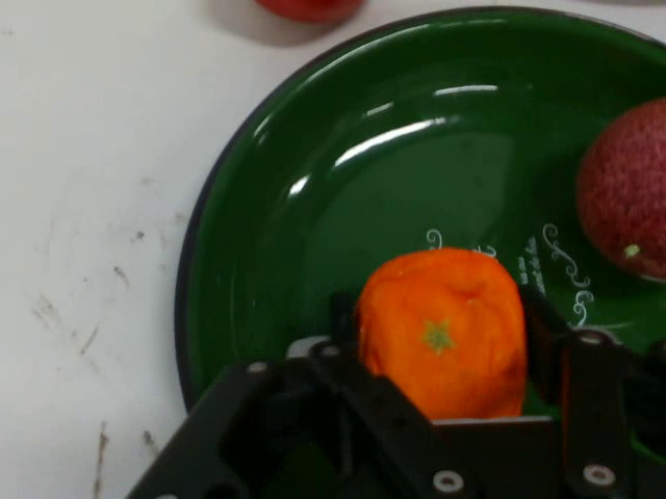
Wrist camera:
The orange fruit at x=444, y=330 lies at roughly 0.167 m from the camera.
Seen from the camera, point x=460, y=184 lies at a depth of 0.241 m.
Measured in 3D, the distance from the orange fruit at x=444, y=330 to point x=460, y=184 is 0.089 m.
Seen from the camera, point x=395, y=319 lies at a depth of 0.170 m.
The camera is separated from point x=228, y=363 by 0.205 m.
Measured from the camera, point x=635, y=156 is 0.198 m away.
